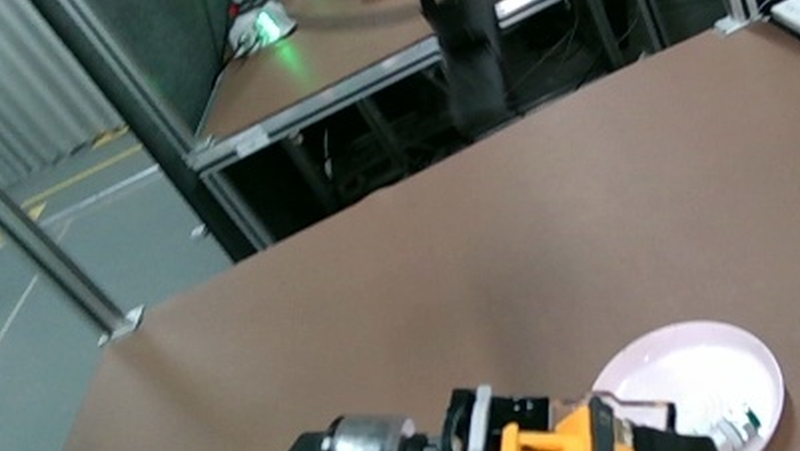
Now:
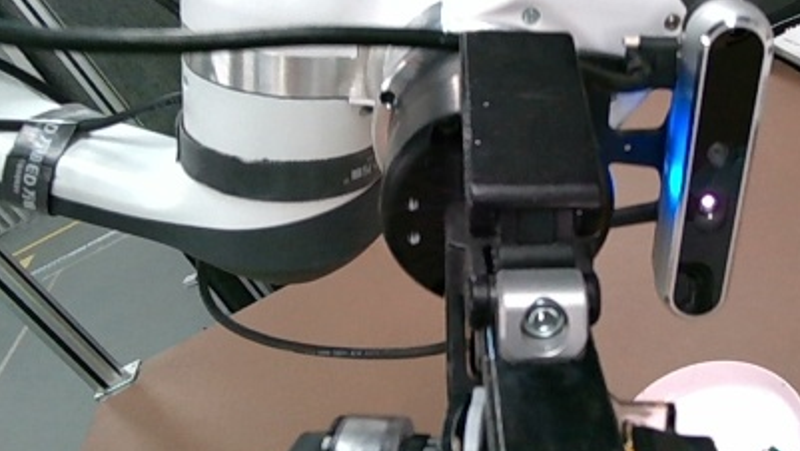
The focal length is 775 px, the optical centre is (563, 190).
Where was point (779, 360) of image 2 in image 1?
[757, 322]
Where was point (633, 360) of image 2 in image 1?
[617, 318]
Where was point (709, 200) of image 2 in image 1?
moved
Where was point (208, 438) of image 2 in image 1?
[207, 384]
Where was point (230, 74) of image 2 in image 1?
moved
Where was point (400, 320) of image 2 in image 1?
[394, 275]
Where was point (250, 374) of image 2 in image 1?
[248, 324]
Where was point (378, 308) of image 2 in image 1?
[373, 263]
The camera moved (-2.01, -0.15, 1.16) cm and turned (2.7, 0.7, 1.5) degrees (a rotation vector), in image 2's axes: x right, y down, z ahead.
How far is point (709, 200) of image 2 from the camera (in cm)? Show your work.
In image 1: it moved, so can't triangulate
Depth by eye ≈ 21.8 cm
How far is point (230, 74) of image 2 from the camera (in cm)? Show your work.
In image 1: it moved, so can't triangulate
Depth by eye ≈ 27.5 cm
